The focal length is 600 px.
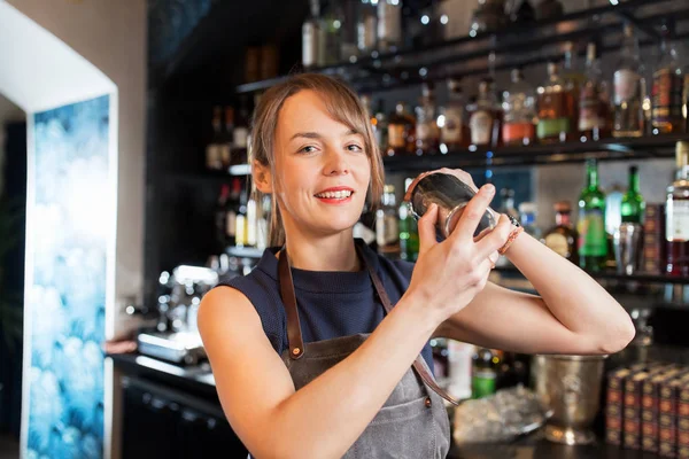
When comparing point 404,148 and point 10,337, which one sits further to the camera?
point 10,337

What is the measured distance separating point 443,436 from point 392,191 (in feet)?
5.16

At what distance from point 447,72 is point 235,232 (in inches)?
52.6

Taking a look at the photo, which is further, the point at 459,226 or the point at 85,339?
the point at 85,339

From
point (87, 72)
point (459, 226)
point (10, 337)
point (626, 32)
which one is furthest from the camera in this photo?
point (10, 337)

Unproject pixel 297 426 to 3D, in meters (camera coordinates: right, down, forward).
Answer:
(-0.06, 0.24, 0.72)

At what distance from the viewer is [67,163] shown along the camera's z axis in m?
3.39

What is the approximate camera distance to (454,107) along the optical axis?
2264 mm

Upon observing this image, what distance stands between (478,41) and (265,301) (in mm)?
1573

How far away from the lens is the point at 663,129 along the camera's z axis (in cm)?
173

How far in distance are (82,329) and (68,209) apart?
68 cm

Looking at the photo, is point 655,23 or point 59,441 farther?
point 59,441

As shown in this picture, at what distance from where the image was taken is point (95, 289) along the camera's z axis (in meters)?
3.17

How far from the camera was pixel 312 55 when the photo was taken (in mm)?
2658

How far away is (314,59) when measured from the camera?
8.74 ft

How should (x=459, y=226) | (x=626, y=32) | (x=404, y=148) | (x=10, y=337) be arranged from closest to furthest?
(x=459, y=226)
(x=626, y=32)
(x=404, y=148)
(x=10, y=337)

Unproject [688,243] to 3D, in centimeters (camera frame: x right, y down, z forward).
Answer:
(97, 4, 171)

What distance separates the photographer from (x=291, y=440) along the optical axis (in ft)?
2.37

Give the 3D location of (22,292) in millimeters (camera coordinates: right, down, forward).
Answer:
(-2197, 427, 4117)

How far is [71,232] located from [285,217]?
2.71 metres

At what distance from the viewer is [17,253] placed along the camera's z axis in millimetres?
4141

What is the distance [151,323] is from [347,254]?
232 centimetres

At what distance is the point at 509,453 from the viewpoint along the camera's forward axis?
1696 mm
